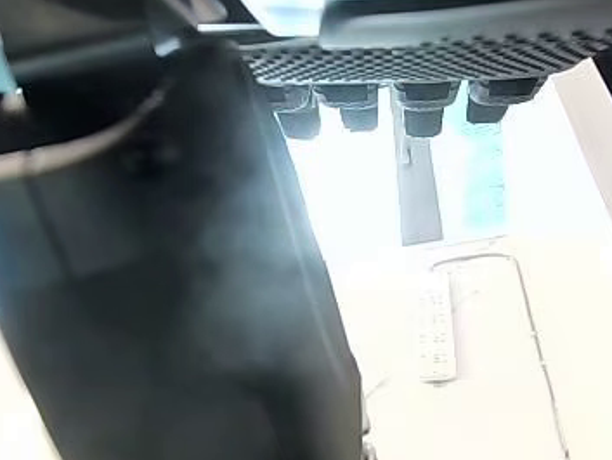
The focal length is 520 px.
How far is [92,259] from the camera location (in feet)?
0.174

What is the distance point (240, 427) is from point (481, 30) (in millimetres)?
52

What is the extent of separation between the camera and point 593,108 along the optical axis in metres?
0.400

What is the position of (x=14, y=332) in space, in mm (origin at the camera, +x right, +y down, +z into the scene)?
(-27, 10, 55)

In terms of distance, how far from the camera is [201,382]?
0.058 meters

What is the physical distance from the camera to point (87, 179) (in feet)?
0.169

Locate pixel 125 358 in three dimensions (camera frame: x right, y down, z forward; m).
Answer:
(-0.018, 0.013, 0.056)

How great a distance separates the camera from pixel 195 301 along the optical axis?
0.055m

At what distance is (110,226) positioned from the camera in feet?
0.172

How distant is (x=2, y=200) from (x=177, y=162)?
15mm

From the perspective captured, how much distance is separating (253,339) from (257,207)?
0.014 meters

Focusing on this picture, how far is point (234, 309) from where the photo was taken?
5.7 cm

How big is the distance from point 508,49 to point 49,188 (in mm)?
59

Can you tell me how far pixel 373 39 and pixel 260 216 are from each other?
0.025 meters

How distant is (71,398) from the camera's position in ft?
0.187

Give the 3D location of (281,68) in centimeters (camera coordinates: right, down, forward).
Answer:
(-0.4, -2.7, 9.0)

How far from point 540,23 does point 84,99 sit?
47 millimetres

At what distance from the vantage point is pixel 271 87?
0.110 meters
